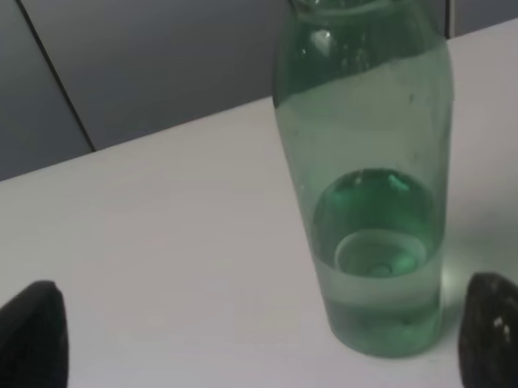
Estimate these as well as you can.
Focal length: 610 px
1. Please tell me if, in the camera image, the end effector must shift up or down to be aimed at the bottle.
up
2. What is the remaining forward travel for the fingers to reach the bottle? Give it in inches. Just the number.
3.2
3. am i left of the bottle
Yep.
